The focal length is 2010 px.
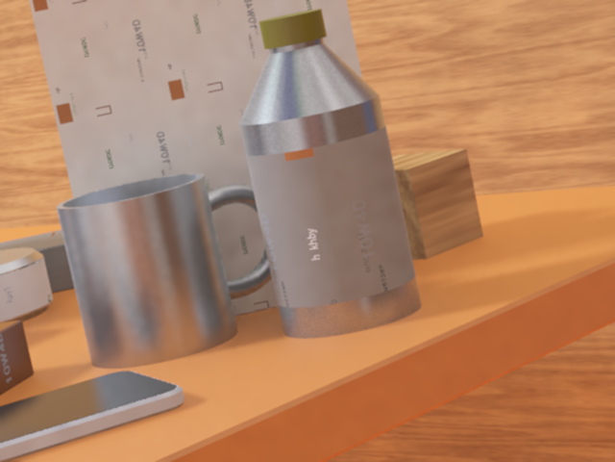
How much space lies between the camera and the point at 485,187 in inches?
59.38

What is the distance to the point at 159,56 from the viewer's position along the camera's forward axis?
1008 mm

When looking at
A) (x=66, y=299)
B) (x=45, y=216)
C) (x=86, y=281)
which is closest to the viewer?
(x=86, y=281)

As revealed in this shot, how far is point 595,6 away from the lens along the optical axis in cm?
140.0

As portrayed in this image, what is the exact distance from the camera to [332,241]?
921mm

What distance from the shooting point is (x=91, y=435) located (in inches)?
32.70

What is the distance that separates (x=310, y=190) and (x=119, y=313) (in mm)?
112

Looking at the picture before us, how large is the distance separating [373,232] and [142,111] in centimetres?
15.4

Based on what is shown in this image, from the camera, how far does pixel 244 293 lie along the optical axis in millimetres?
996

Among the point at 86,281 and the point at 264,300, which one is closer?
the point at 86,281

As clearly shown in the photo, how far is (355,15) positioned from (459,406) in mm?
317

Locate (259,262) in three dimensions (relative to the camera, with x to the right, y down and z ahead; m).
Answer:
(-0.024, 0.016, 1.002)

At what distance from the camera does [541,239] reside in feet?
3.508

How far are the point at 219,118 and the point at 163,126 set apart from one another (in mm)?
28

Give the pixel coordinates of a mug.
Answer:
[154,269]

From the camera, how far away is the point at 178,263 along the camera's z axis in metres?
0.949

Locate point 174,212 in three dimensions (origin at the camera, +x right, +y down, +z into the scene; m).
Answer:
(-0.063, -0.009, 0.948)

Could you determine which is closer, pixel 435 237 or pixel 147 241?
pixel 147 241
